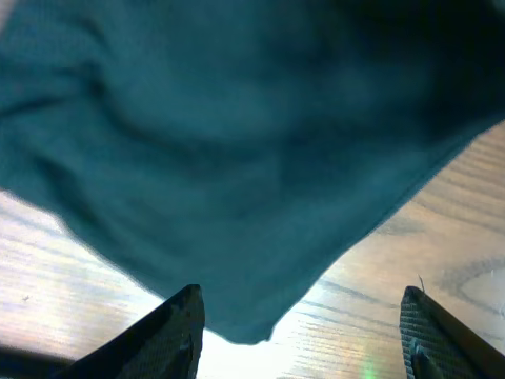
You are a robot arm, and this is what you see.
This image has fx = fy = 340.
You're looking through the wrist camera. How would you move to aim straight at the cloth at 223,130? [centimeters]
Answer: 4.1 left / 2.5 up
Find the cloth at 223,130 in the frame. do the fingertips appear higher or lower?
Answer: lower
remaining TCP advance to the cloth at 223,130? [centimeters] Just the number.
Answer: 10.0
